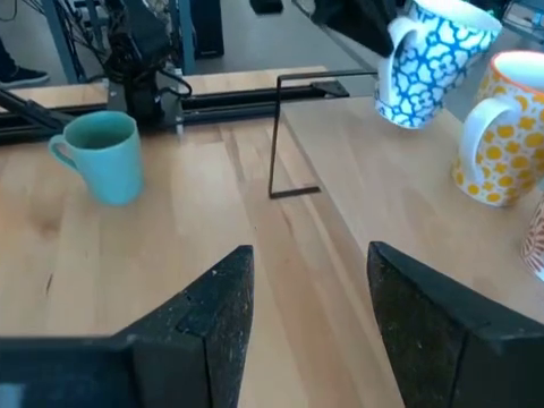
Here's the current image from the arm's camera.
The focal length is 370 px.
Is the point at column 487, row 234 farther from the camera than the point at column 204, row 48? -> Nope.
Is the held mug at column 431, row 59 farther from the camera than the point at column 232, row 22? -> Nope.
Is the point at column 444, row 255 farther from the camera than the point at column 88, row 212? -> Nope.
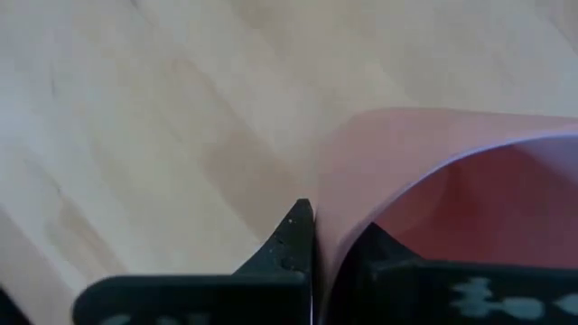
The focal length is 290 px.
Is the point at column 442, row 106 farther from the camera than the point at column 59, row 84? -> Nope.
